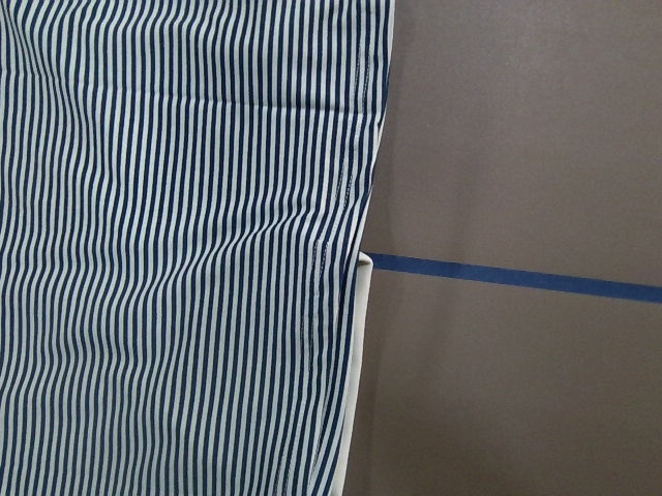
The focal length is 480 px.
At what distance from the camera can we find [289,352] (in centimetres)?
30.4

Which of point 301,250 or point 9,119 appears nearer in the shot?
point 301,250

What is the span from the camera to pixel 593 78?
0.960 ft

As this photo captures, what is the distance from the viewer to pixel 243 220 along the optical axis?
0.310m

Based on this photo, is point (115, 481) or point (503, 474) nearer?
point (503, 474)

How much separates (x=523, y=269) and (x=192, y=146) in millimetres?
225

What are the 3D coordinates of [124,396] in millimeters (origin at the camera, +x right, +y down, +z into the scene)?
(-136, 98, 314)

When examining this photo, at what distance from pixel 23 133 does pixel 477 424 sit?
13.93 inches

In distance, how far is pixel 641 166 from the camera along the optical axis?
0.289 metres

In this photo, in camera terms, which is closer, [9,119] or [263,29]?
[263,29]

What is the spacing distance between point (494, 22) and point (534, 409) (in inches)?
9.52

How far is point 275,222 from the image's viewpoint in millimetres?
307

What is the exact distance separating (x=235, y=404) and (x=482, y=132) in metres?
0.233

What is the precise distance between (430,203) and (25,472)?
32.1cm

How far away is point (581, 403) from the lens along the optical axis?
0.290 meters

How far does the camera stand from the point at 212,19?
1.028 feet

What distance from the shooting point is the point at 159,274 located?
31.5 cm

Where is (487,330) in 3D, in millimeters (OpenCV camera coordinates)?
(96, 52, 296)

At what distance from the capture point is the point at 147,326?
0.313 metres

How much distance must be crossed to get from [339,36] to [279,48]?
1.54 inches

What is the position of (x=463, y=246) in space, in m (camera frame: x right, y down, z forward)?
(0.082, 0.000, 0.298)
